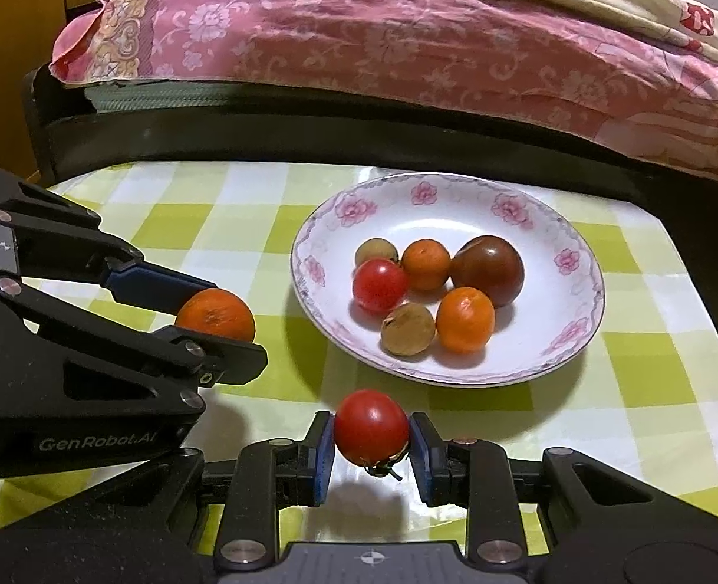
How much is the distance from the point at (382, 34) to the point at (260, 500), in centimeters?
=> 34.1
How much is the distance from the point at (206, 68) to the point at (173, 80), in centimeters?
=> 5.2
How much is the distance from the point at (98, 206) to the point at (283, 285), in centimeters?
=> 21.0
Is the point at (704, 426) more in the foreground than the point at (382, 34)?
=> Yes
